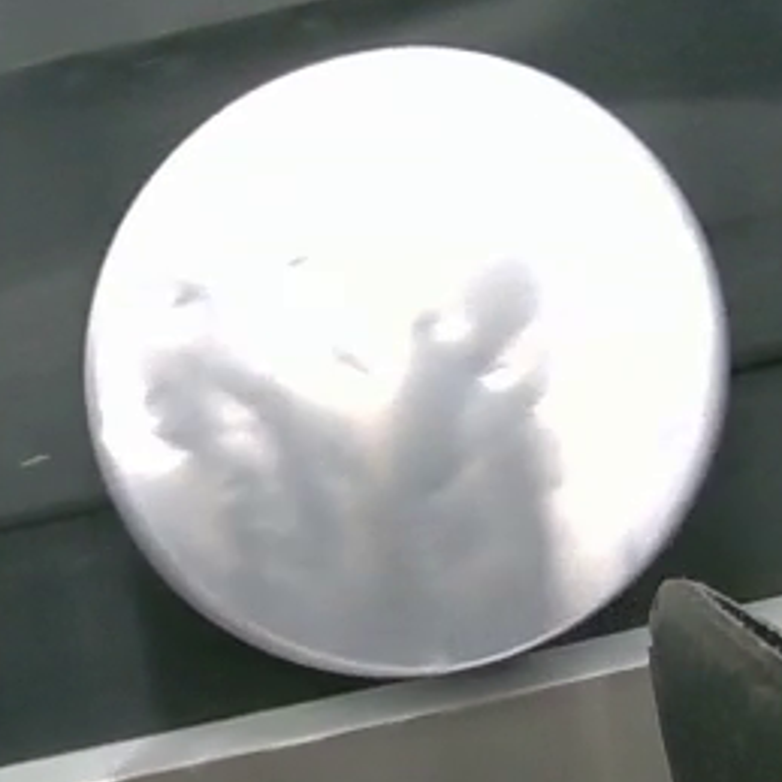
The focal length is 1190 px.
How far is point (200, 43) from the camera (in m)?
0.162
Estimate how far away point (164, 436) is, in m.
0.160
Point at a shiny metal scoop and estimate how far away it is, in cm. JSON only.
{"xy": [409, 324], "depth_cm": 15.9}
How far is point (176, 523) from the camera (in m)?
0.162
